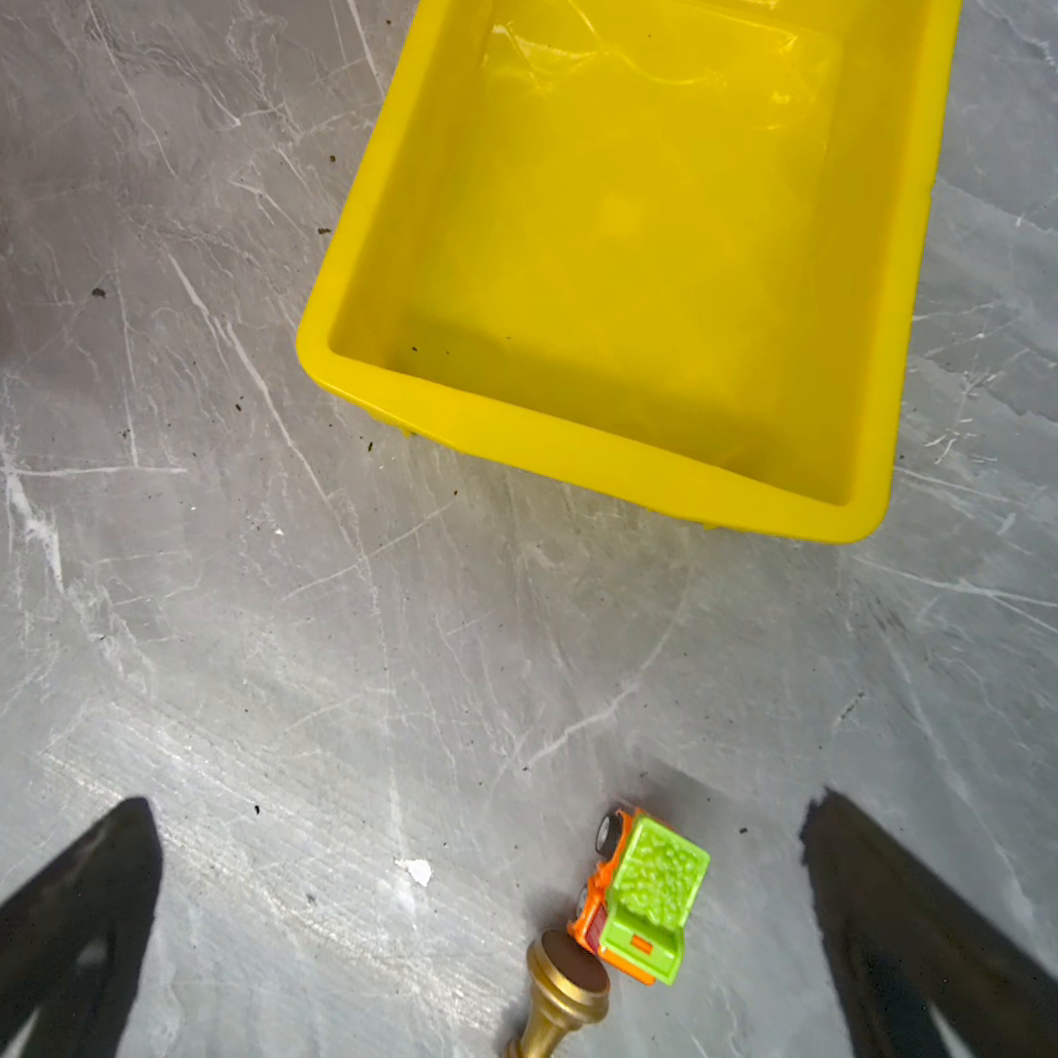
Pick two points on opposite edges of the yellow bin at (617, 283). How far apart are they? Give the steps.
Real size ≈ 17.7 cm
Opposite edges: (371, 139), (926, 221)
Size in pixels = √((926 − 371)² + (221 − 139)²) = 561 px
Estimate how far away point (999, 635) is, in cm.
25.4
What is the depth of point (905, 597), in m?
0.257
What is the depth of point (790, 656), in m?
0.252
